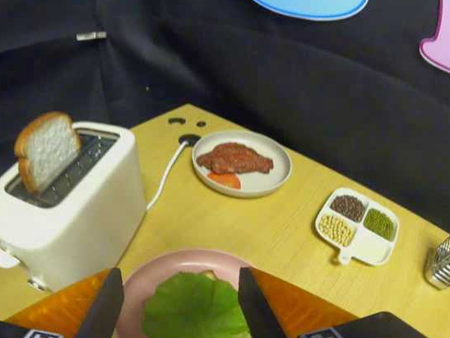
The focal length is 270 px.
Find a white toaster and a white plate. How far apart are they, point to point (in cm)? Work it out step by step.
White toaster: at (67, 214), depth ≈ 23.2 cm
White plate: at (265, 181), depth ≈ 51.1 cm
Offset across the image ≈ 26.5 cm
Depth offset = 51.1 - 23.2 = 27.9 cm
Straight-line distance = sqrt(offset across the image^2 + depth offset^2) = sqrt(26.5^2 + 27.9^2) = 38.5 cm
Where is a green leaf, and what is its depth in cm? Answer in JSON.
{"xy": [197, 321], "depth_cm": 24.3}
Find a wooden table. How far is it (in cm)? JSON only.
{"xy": [228, 218], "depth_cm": 44.2}
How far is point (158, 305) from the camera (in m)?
0.264
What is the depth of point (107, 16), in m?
0.750
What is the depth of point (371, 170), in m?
0.506
